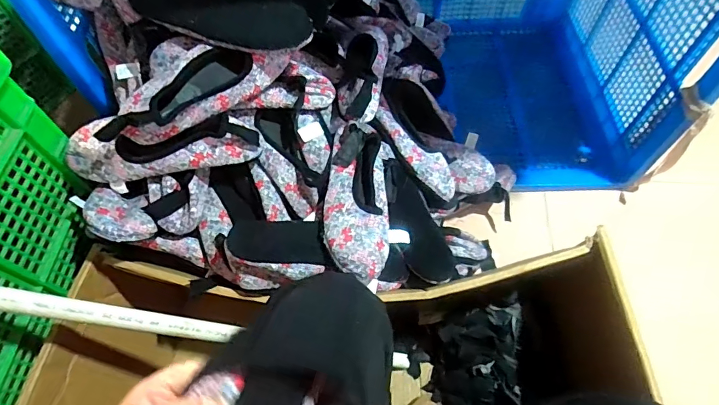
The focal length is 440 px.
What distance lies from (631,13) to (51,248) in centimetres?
118.0

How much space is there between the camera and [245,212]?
66.5 cm

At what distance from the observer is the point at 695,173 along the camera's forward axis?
1716mm

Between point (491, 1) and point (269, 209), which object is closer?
point (269, 209)

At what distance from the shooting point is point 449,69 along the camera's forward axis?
1180mm

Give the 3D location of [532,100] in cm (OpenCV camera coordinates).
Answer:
(44.8, -26.4, 113.4)

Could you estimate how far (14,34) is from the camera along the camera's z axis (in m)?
0.946

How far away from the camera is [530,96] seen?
1143mm

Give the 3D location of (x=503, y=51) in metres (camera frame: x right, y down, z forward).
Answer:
(0.403, -0.423, 1.230)

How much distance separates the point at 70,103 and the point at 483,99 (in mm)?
1094

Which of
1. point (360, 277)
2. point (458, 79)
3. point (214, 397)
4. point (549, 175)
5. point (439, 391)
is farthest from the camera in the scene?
point (458, 79)

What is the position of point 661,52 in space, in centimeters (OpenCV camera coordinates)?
(59.6, -29.6, 86.7)

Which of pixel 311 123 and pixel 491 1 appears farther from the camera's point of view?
pixel 491 1

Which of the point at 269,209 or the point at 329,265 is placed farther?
the point at 269,209

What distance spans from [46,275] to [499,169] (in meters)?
0.816

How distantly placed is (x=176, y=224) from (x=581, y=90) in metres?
1.025

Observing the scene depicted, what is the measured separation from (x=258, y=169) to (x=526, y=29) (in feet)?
3.175

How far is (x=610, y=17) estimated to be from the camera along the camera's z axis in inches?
40.72

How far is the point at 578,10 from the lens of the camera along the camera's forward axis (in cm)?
116.1

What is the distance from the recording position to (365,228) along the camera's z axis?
0.571 m

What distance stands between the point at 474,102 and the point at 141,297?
0.881 meters

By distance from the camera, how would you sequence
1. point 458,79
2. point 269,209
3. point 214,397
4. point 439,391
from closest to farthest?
point 214,397 → point 269,209 → point 439,391 → point 458,79

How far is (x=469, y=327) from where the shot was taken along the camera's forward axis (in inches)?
29.85
